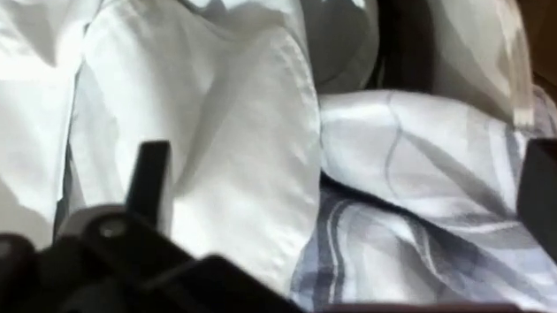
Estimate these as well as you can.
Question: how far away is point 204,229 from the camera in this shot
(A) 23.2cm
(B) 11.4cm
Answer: A

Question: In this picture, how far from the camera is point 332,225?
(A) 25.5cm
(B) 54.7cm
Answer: A

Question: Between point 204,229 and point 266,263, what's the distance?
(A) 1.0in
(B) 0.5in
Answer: A

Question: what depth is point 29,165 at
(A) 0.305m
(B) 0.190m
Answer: A

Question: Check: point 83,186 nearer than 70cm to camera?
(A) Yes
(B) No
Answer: A

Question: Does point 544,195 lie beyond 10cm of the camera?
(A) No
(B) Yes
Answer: B

